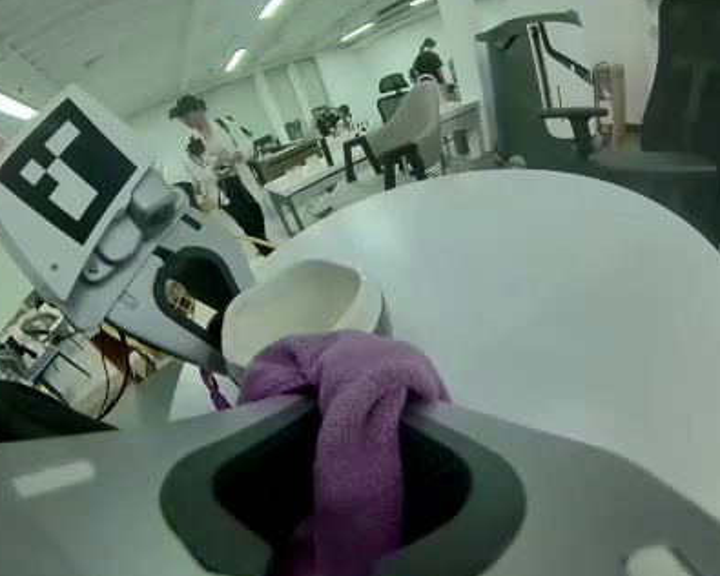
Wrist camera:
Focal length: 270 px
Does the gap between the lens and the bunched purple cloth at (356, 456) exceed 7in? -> No.
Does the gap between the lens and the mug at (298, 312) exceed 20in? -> No.
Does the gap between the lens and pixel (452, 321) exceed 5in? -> Yes.
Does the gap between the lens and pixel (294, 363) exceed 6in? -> No.
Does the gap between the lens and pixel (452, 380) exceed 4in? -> Yes.
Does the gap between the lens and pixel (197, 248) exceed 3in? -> Yes.
